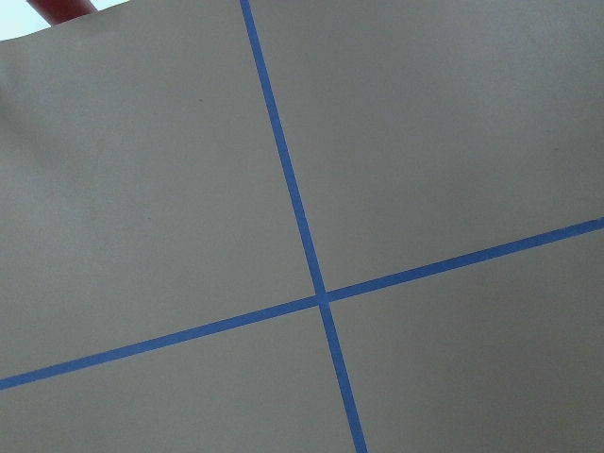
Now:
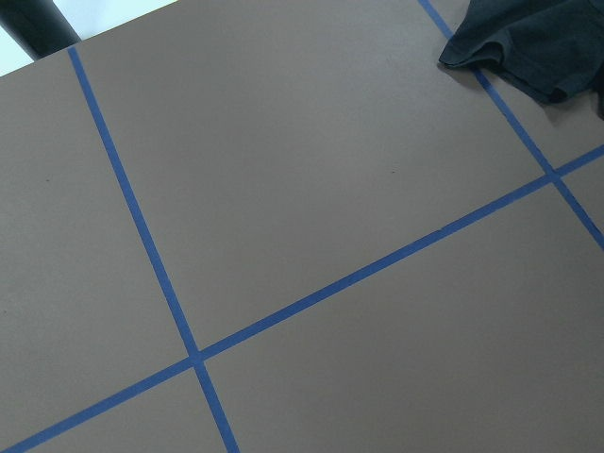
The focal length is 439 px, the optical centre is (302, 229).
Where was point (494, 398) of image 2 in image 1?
out of view
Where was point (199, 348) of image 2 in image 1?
[327, 289]
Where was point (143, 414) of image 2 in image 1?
[266, 339]
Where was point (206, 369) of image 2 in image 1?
[330, 310]
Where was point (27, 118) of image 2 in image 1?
[186, 32]
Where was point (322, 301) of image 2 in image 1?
[457, 269]
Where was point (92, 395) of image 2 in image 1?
[220, 312]
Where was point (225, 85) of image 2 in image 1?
[389, 26]
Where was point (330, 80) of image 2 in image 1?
[505, 38]
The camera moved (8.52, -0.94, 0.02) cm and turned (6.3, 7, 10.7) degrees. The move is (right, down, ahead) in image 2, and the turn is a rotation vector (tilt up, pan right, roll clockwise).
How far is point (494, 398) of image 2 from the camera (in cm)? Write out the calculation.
Same point in image 1: out of view, so can't triangulate
Depth ≈ 39.4 cm
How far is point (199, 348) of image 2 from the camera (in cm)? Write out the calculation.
Same point in image 1: (327, 289)
Lens distortion: small
With the camera's turn undone = (327, 289) rotated by (-6.3, -7, -10.7) degrees = (289, 338)
Parallax in x = 289 - 199 = 90 px
Pixels from centre = 289 - 302 = -13 px
Depth = (focal length * move right - pixels from centre * move ahead) / parallax = (439 * 8.52 - (-13) * 0.02) / 90 = (3740.28 - (-0.26)) / 90 = 3740.54 / 90 = 41.6 cm
